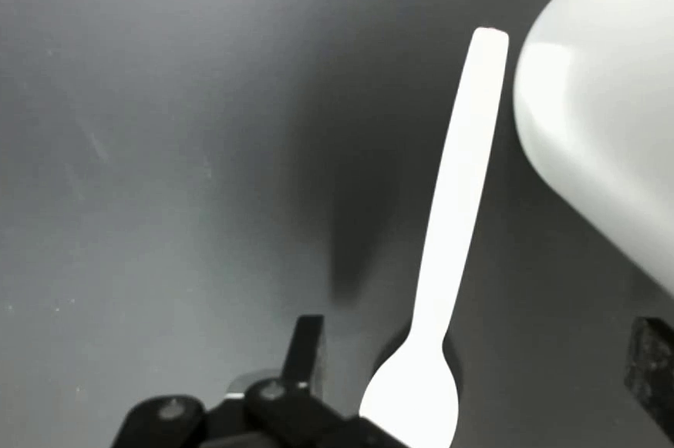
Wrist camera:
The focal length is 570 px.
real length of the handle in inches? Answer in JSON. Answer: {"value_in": 3.7}
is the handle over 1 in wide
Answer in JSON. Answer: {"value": false}
